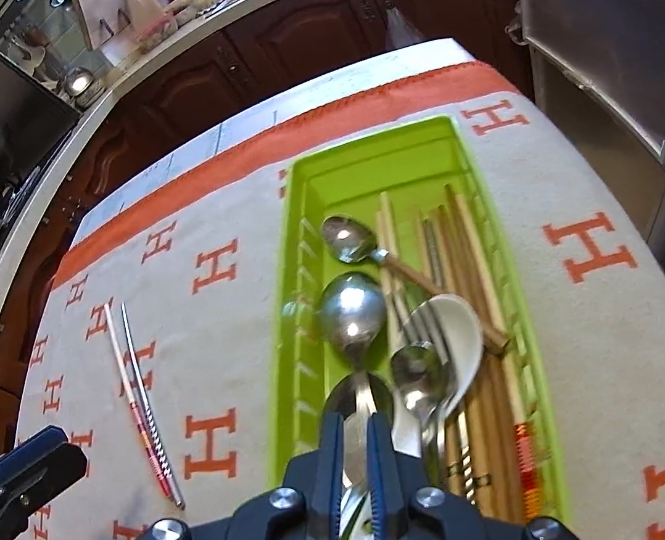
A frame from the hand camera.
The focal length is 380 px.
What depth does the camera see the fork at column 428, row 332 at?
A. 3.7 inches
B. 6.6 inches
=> B
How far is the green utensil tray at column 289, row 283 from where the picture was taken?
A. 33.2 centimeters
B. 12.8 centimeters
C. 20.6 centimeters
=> C
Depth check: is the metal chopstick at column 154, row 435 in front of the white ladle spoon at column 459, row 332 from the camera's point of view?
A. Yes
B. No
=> B
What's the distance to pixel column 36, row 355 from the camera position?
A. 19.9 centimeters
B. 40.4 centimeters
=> B
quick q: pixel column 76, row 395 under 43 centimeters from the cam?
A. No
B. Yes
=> B
